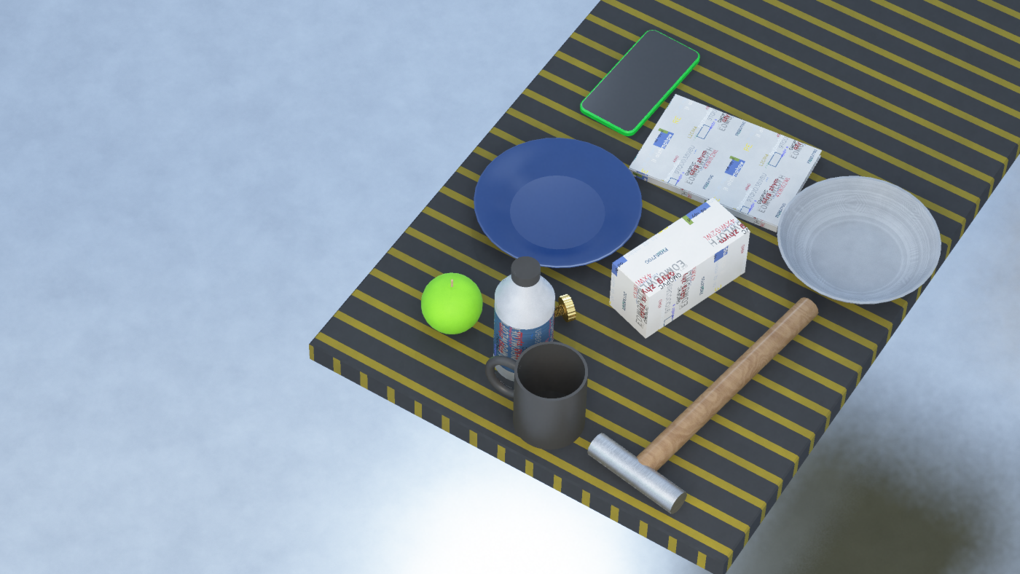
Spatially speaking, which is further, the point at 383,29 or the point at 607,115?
the point at 383,29

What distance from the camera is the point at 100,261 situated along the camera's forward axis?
14.311ft

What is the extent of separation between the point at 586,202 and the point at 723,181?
6.02 inches

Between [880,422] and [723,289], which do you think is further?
[880,422]

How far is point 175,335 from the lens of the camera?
14.057 ft

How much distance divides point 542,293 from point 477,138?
139.5cm

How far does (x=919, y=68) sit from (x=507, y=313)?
65.7cm

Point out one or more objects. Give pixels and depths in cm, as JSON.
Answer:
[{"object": "hammer", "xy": [697, 414], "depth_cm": 317.7}, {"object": "bottle", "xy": [522, 312], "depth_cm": 314.0}]

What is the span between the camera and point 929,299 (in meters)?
4.347

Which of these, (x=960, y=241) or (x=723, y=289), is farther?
(x=960, y=241)

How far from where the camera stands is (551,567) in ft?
13.325

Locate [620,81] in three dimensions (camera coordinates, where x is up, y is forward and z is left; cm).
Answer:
(23.3, 348.0, -12.5)

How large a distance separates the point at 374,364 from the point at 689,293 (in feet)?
1.124

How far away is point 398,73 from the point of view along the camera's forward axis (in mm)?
4591

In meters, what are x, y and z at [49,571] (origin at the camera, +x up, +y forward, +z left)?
(-0.374, 4.043, 0.606)

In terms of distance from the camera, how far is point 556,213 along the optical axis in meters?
3.365

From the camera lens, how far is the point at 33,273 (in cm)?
434.7

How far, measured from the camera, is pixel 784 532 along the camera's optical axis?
410.1cm
